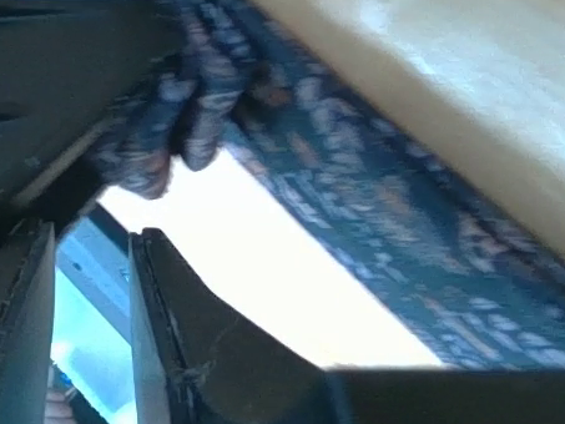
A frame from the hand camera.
the spot at pixel (359,301) distance to camera - 0.199 m.
camera-to-spot at pixel (121,30) distance - 0.142 m.
closer one (the spot at pixel (520,236), the spot at pixel (558,67)) - The spot at pixel (558,67).
sensor-to-spot at pixel (408,231) distance - 0.148 m.
distance camera to the spot at pixel (344,352) - 0.230 m.
estimated depth of the spot at pixel (422,41) - 0.122 m.
3D distance between the spot at pixel (422,41) and the spot at pixel (121,30) - 0.053 m.
point-to-point distance the spot at pixel (558,67)–the spot at pixel (520,236) - 0.034 m.
